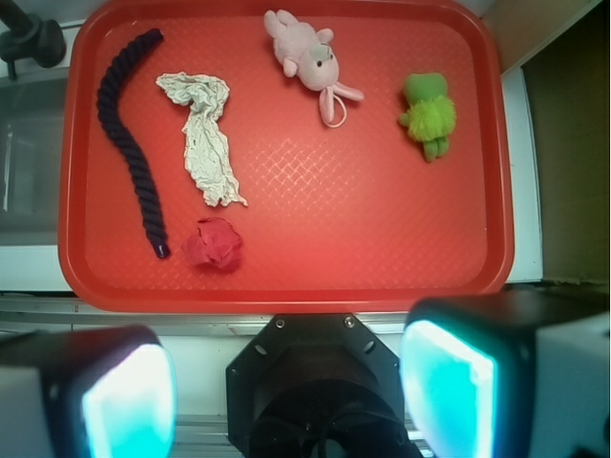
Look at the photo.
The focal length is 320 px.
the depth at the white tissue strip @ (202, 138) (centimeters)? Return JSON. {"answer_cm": 26.8}
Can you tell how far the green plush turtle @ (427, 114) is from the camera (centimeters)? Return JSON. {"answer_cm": 25.9}
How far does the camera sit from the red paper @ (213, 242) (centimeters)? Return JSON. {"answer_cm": 23.7}
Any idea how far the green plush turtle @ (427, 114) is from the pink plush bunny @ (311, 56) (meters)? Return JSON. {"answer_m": 0.108}
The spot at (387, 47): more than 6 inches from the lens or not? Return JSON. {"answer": true}
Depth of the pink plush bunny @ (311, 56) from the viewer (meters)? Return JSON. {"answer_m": 0.256}
